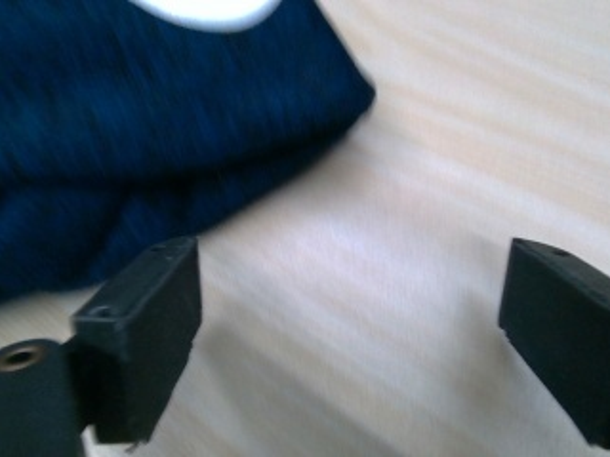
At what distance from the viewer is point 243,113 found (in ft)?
0.365

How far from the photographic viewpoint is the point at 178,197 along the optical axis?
0.390 ft

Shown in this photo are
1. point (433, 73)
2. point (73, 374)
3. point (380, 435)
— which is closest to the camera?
point (73, 374)

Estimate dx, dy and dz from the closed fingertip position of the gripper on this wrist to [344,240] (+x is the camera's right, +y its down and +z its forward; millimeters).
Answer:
(1, -3, 8)

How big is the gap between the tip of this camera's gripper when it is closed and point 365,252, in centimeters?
1.0

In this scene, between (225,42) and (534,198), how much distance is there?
0.101 m

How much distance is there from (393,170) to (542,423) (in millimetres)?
79

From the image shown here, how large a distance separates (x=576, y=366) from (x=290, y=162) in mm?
89

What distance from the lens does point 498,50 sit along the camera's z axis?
6.07 inches

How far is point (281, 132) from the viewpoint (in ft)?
0.381

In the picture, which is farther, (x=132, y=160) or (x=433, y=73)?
(x=433, y=73)

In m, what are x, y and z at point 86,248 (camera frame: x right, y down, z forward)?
(-0.058, 0.005, 0.111)

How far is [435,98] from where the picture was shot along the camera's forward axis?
0.474ft

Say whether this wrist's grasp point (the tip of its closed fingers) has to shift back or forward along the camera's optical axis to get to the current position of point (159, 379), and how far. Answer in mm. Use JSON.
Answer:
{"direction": "back", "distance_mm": 43}

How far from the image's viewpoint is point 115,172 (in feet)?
0.343

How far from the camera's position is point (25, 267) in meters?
0.108

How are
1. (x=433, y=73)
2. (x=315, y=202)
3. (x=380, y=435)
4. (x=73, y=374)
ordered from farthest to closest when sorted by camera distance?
(x=433, y=73) → (x=315, y=202) → (x=380, y=435) → (x=73, y=374)

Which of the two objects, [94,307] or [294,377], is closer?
[94,307]

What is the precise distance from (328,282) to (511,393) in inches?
2.09

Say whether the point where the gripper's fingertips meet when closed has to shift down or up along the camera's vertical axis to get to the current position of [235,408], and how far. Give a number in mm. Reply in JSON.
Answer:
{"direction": "down", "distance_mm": 38}

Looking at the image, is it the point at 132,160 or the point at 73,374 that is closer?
the point at 73,374

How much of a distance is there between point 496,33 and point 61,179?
15.9 cm

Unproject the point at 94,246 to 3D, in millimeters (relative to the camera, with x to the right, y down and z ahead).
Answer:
(-57, 5, 112)

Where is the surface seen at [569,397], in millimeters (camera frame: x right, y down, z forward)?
(45, 29, 70)

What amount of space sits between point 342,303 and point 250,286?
1.01 inches

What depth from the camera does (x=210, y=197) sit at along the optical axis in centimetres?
12.1

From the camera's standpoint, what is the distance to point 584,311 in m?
0.066
